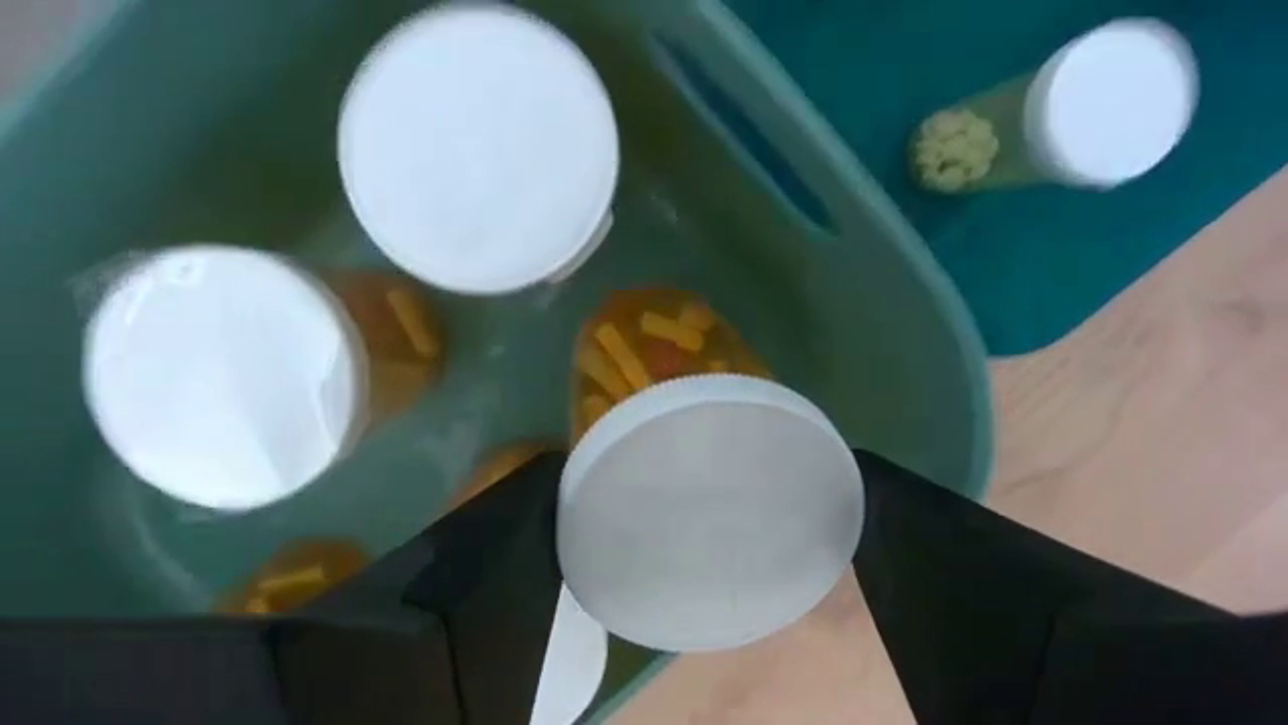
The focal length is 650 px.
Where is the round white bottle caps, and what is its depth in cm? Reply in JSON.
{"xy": [477, 146], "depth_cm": 10.3}
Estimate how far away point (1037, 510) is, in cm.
19.3
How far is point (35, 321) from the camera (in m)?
0.116
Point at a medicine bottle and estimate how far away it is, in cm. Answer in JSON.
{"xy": [705, 512], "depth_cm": 9.1}
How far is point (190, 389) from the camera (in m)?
0.107
